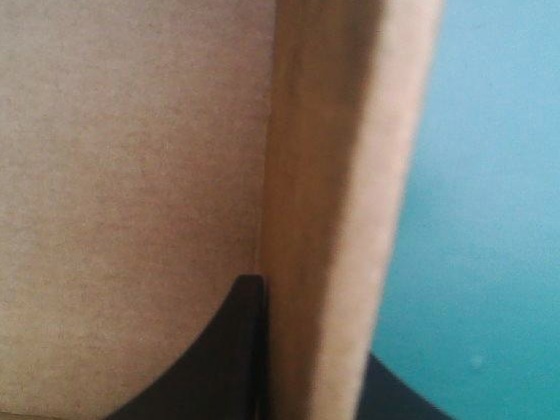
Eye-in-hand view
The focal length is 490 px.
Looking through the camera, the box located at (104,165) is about 140 mm away.
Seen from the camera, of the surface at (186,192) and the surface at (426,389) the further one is the surface at (426,389).
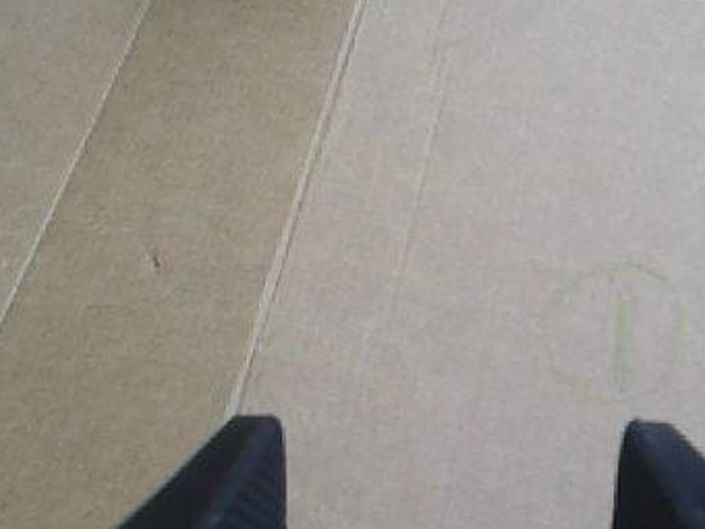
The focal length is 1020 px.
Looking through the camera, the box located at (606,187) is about 380 mm away.
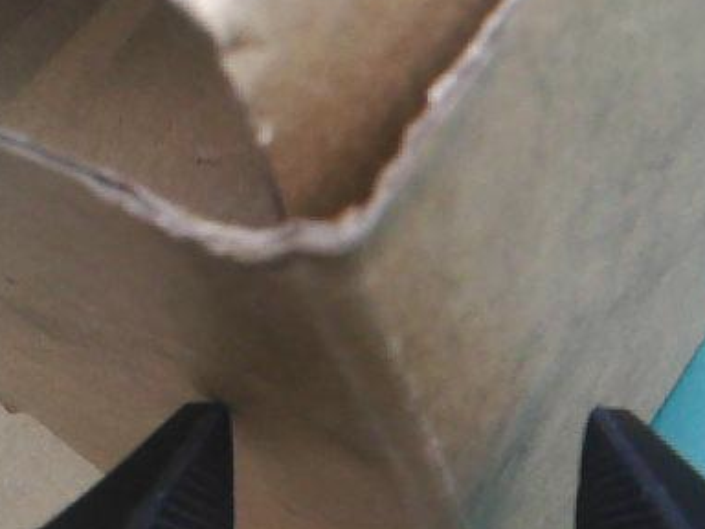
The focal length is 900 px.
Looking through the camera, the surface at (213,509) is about 112 mm away.
